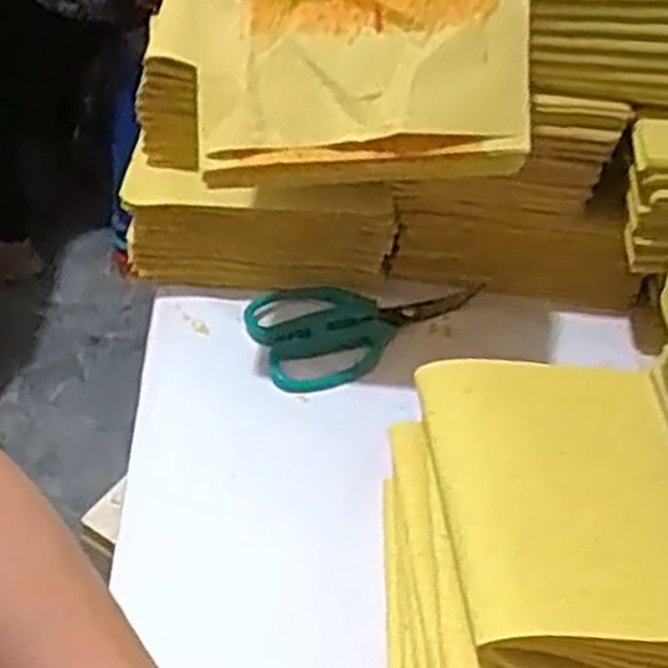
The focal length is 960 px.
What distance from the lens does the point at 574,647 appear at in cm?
36.0

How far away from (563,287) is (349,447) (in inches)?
7.74

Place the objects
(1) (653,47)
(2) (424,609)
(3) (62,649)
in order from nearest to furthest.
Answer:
(3) (62,649) < (2) (424,609) < (1) (653,47)

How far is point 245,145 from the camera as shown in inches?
19.31

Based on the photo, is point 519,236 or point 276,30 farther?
point 519,236

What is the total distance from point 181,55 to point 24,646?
0.38 metres

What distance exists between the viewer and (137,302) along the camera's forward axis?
2.03 metres

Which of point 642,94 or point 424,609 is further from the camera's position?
point 642,94

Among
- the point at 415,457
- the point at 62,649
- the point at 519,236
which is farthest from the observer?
the point at 519,236

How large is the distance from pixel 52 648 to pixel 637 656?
21.8cm

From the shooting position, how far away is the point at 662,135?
1.891 feet

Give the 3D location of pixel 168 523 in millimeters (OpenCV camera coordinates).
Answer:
(-104, 119, 592)

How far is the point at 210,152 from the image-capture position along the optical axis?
19.36 inches

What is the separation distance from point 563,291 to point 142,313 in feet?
4.77

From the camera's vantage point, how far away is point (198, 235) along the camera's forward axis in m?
0.62

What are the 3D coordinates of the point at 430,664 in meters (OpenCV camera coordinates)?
(0.039, 0.135, 0.385)

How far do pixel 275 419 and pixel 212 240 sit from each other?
0.412 ft

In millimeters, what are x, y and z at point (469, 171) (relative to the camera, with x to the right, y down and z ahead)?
(66, -79, 498)

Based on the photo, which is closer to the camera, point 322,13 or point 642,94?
point 322,13

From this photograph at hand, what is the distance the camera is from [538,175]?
587mm

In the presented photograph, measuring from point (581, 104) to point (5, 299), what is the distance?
1.65 meters

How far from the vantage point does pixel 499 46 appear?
0.49 meters

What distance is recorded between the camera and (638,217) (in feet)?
1.88
